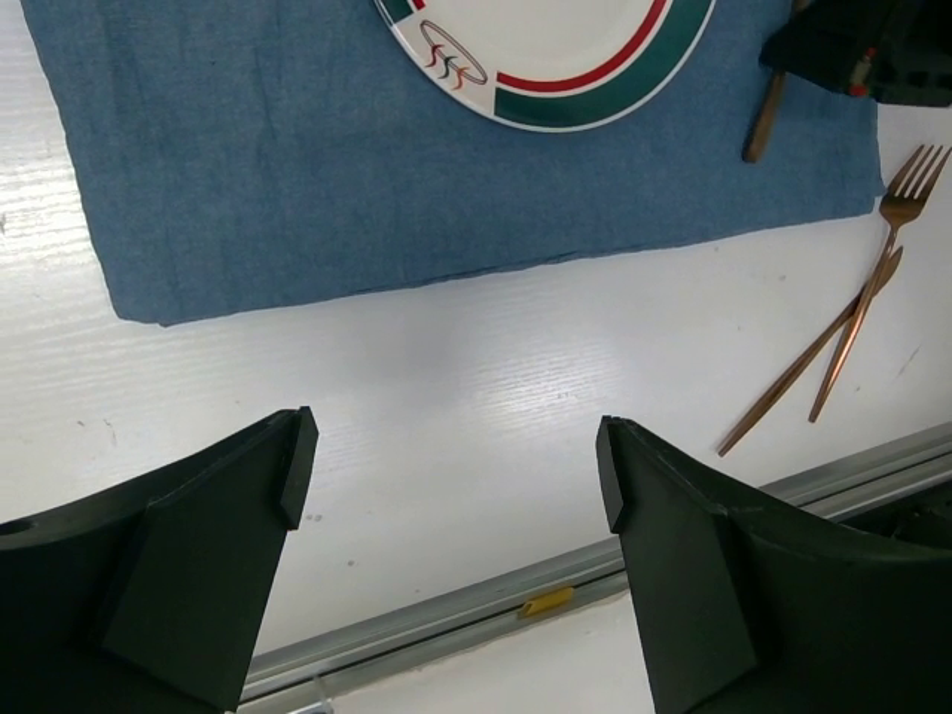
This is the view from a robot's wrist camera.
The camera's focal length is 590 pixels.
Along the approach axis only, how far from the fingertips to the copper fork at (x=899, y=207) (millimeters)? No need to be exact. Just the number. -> 275
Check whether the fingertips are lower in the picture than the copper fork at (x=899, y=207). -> yes
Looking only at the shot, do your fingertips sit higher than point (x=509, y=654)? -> yes
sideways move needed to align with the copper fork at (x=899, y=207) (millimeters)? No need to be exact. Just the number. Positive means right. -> 311
